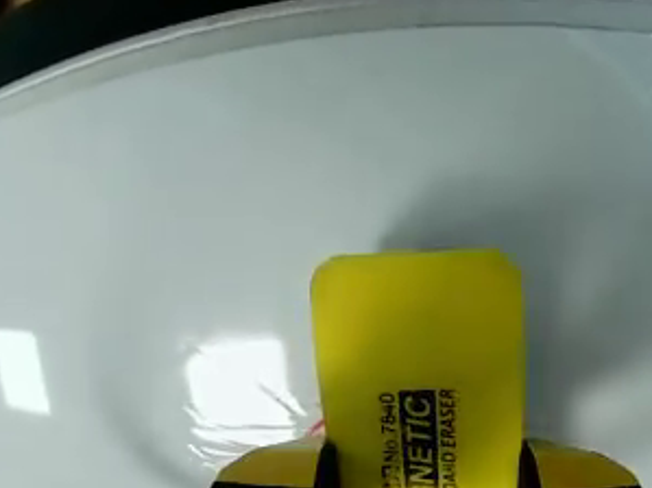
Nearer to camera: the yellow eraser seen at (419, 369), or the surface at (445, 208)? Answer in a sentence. Depth-wise, of the yellow eraser seen at (419, 369) and the surface at (445, 208), the nearer is the yellow eraser seen at (419, 369).
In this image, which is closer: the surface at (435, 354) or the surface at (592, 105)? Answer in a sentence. Of the surface at (435, 354) and the surface at (592, 105), the one in front from the camera's view is the surface at (435, 354).
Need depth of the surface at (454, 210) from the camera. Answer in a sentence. The z-distance from the camera to the surface at (454, 210) is 5.5 inches.
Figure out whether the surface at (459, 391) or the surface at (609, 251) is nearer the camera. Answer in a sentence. Between the surface at (609, 251) and the surface at (459, 391), the lens is nearest to the surface at (459, 391).
